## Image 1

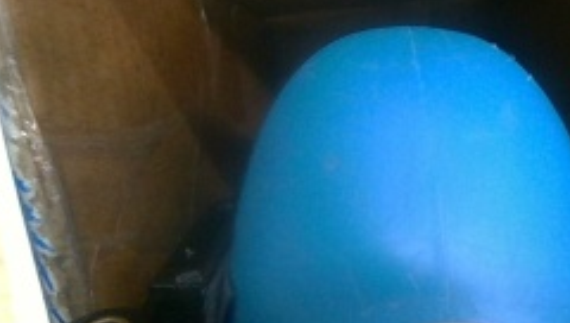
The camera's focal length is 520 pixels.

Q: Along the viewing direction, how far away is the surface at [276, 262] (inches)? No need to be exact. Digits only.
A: 3
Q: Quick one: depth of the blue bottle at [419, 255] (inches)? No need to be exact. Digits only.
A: 3
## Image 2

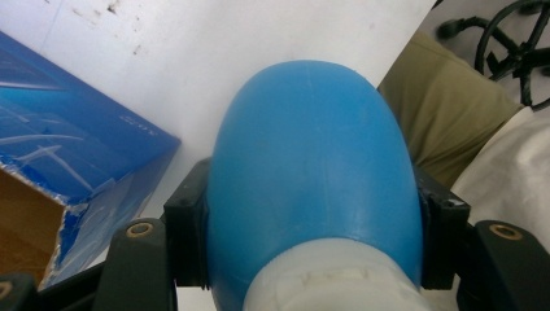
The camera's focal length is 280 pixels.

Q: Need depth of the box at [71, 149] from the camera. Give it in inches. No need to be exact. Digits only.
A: 6
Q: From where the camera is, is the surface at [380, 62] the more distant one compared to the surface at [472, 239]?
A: yes
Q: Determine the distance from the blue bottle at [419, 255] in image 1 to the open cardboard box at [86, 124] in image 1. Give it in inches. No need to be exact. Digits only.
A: 2
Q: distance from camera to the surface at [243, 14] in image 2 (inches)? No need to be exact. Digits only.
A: 11
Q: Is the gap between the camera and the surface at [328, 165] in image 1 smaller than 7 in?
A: yes
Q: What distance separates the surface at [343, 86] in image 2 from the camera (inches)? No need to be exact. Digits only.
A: 3
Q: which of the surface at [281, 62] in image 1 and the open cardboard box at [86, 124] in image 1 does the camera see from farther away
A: surface at [281, 62] in image 1
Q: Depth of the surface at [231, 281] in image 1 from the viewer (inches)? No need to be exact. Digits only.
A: 3
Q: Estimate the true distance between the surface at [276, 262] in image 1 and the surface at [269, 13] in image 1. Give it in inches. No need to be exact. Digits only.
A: 6
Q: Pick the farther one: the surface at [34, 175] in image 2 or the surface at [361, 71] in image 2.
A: surface at [361, 71] in image 2
